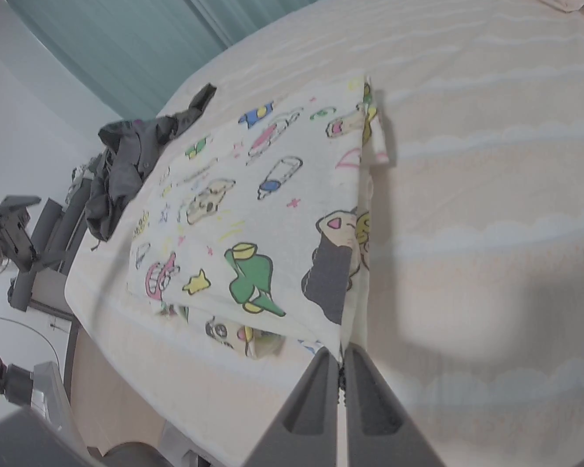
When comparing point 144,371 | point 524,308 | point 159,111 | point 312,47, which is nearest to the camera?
point 524,308

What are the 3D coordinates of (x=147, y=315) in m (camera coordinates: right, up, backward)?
(-0.167, -0.092, -0.235)

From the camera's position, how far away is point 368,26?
29.2 centimetres

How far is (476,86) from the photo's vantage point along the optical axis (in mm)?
129

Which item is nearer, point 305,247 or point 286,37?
point 305,247

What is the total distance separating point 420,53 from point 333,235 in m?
0.252

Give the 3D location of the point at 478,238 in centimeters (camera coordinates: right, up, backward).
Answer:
(9.5, -0.3, -9.2)

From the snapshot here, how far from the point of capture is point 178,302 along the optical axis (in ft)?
0.482

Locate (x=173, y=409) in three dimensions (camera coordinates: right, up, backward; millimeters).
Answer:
(-107, -147, -159)

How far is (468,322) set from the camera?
0.265 ft

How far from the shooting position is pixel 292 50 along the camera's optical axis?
1.326ft

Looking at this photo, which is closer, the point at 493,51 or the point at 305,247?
the point at 305,247

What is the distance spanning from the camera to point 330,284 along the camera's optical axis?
0.088m

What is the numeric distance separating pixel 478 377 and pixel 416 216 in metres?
0.090

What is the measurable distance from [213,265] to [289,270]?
5.7 cm

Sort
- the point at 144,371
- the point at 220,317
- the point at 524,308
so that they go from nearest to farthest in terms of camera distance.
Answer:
1. the point at 524,308
2. the point at 220,317
3. the point at 144,371

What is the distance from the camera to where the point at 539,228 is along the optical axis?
0.074 metres

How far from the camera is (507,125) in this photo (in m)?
0.103

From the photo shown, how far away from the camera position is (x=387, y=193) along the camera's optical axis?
136 millimetres

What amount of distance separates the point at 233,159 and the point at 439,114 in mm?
172

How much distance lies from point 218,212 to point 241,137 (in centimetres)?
8.5

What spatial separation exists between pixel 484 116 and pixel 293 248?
16.6 cm
